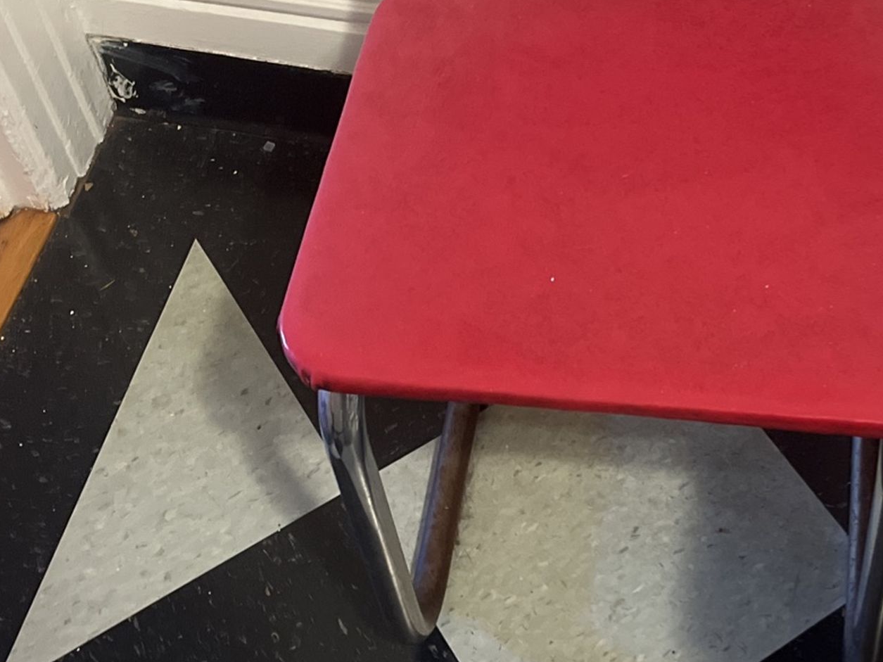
A string stretched from the worn red upholstery @ (649, 188) to the white floor tile @ (621, 575) would measure 0.44 m.
From where the picture was taken, the worn red upholstery @ (649, 188) is about 1.23 m away.
